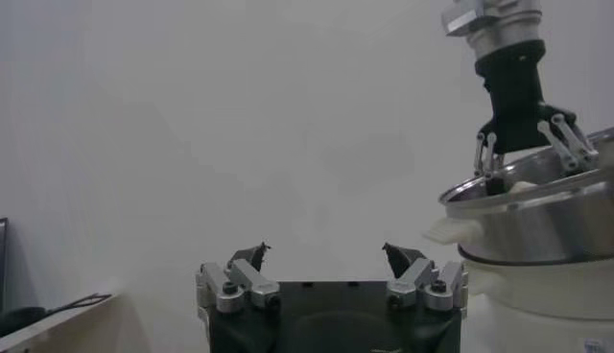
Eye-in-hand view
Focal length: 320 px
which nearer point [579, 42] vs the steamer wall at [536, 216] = the steamer wall at [536, 216]
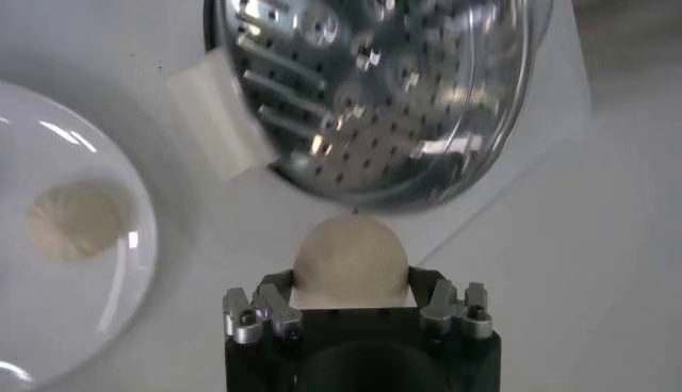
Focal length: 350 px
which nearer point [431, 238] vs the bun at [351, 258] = the bun at [351, 258]
